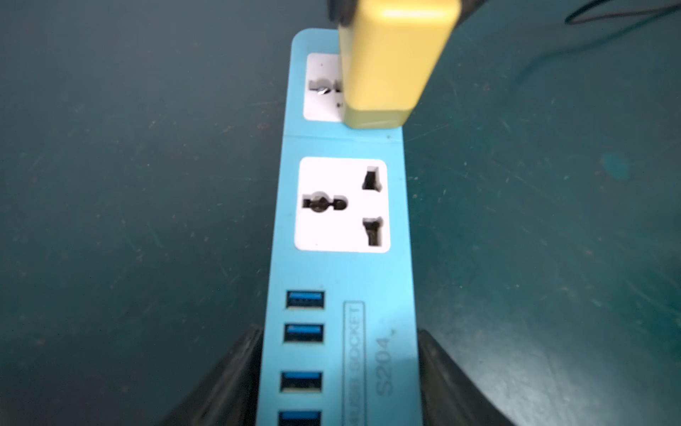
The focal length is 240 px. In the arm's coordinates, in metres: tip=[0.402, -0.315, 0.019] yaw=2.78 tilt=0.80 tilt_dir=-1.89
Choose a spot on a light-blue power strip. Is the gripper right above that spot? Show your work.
Light-blue power strip: at (339, 371)
Spot straight below the gripper: (337, 343)
Gap right in the picture ≈ 0.001 m
Gap up in the picture ≈ -0.004 m
Picture right, in the arm's axes = (cos(yaw), sin(yaw)) = (cos(2.78), sin(2.78)) = (-0.935, 0.354)
Picture up, in the arm's axes = (-sin(yaw), cos(yaw)) = (-0.354, -0.935)
Move = gap right × picture right + gap up × picture up = 0.001 × (-0.935, 0.354) + (-0.004) × (-0.354, -0.935) = (0.000, 0.004) m
Target = tip + move = (0.402, -0.315) + (0.000, 0.004) = (0.402, -0.311) m
Length of the move = √(0.000² + 0.004²) = 0.004 m
Lined up (within 0.02 m)? 0.004 < 0.02, so yes
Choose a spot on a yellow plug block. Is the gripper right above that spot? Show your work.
Yellow plug block: at (396, 36)
Spot straight below the gripper: (337, 343)
Gap right in the picture ≈ 0.018 m
Gap up in the picture ≈ 0.079 m
Picture right, in the arm's axes = (cos(yaw), sin(yaw)) = (cos(2.78), sin(2.78)) = (-0.935, 0.354)
Picture up, in the arm's axes = (-sin(yaw), cos(yaw)) = (-0.354, -0.935)
Move = gap right × picture right + gap up × picture up = 0.018 × (-0.935, 0.354) + 0.079 × (-0.354, -0.935) = (-0.045, -0.067) m
Target = tip + move = (0.402, -0.315) + (-0.045, -0.067) = (0.357, -0.382) m
Length of the move = √((-0.045)² + (-0.067)²) = 0.081 m
Lined up (within 0.02 m)? 0.081 ≥ 0.02, so no
